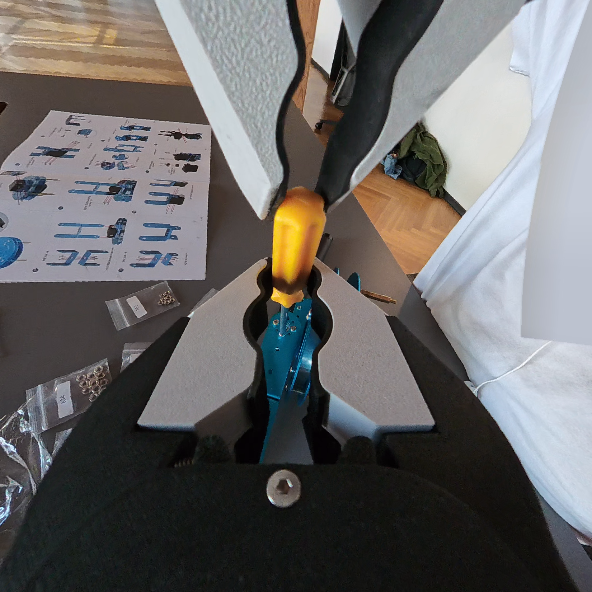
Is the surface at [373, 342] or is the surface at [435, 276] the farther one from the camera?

The surface at [435, 276].

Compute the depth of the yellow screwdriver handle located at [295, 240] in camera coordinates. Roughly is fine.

Approx. 10 centimeters.

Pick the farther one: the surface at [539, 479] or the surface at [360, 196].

The surface at [360, 196].

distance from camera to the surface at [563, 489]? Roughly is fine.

Approx. 23 centimeters.

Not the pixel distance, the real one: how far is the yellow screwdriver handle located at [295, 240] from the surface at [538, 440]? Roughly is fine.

Approx. 29 centimeters.

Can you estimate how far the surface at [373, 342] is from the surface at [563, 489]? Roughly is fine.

Approx. 27 centimeters.

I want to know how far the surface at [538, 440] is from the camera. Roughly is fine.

Approx. 24 centimeters.

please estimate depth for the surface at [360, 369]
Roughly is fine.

Approx. 8 centimeters.

